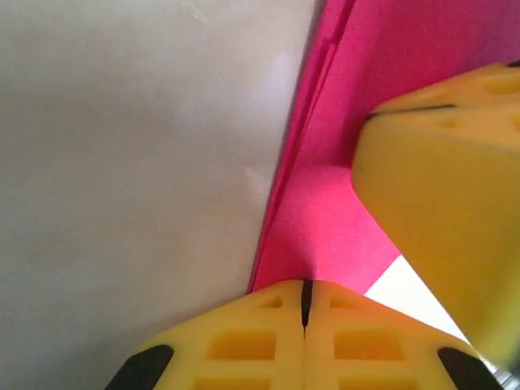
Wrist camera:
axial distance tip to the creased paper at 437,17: 1.7 cm
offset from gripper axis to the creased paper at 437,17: Right 2.6 cm, up 5.9 cm
